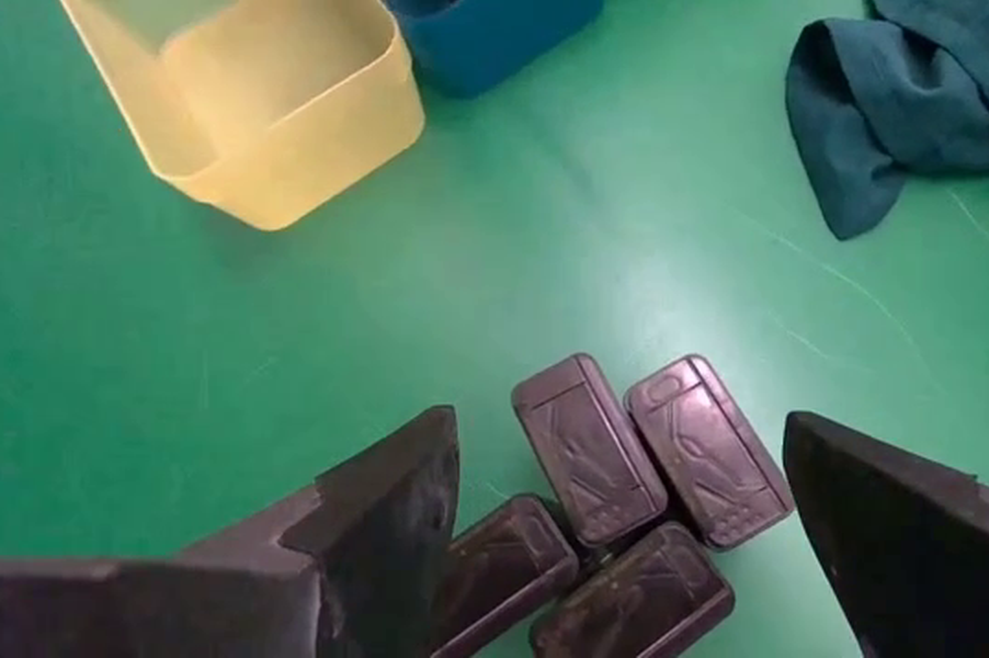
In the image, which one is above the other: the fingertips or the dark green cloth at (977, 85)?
The dark green cloth at (977, 85).
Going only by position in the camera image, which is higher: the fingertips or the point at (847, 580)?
The fingertips.
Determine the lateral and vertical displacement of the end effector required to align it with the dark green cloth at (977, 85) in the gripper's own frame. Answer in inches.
Right 6.9 inches / up 2.6 inches.
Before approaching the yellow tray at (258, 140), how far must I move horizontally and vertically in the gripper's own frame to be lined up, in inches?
Left 5.8 inches / up 1.7 inches.
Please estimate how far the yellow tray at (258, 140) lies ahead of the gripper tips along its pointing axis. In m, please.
0.180 metres.
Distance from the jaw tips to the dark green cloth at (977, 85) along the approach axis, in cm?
19.4 centimetres.
